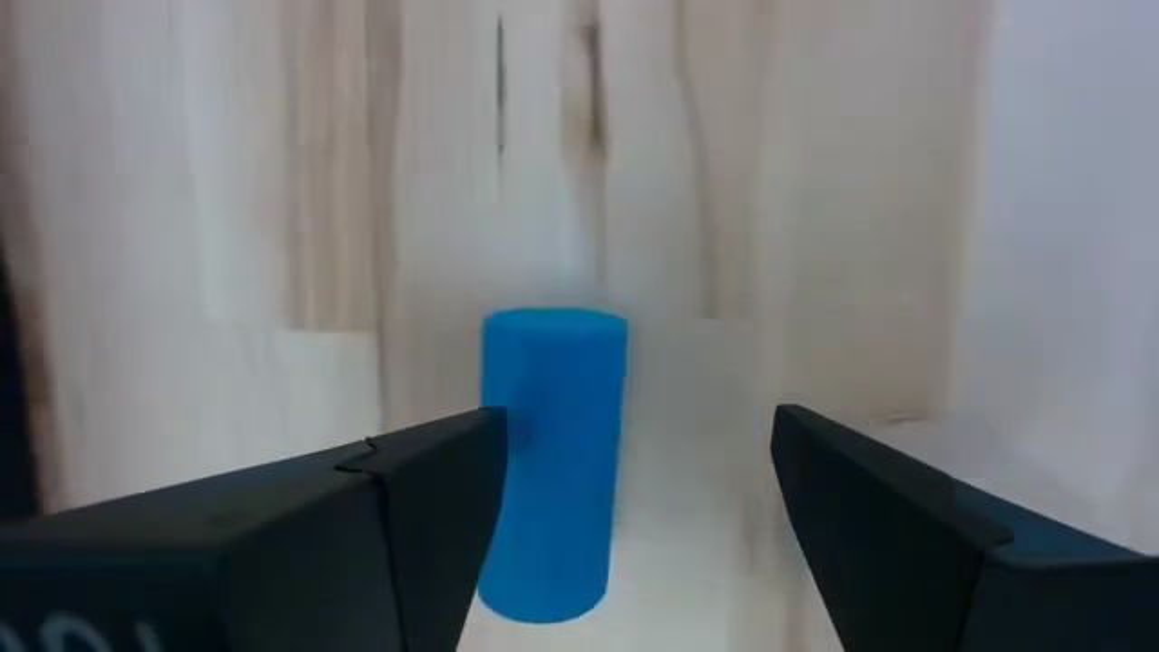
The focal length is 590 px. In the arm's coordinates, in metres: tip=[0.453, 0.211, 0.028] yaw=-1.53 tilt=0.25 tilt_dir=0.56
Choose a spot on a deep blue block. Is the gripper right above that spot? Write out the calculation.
Deep blue block: pixel (553, 346)
Going straight down, the gripper lands at: (643, 407)
Offset right in the image ~ -0.015 m
Offset up in the image ~ 0.018 m
Image right, in the arm's axes = (cos(yaw), sin(yaw)) = (cos(-1.53), sin(-1.53)) = (0.041, -0.999)
Image up, in the arm's axes = (-sin(yaw), cos(yaw)) = (0.999, 0.041)
Move = offset right * image right + offset up * image up = -0.015 * (0.041, -0.999) + 0.018 * (0.999, 0.041) = (0.017, 0.016) m
New position = tip + move = (0.453, 0.211) + (0.017, 0.016) = (0.470, 0.227) m
Length of the move = sqrt(0.017**2 + 0.016**2) = 0.023 m
Lined up (within 0.02 m)? 0.023 >= 0.02, so no
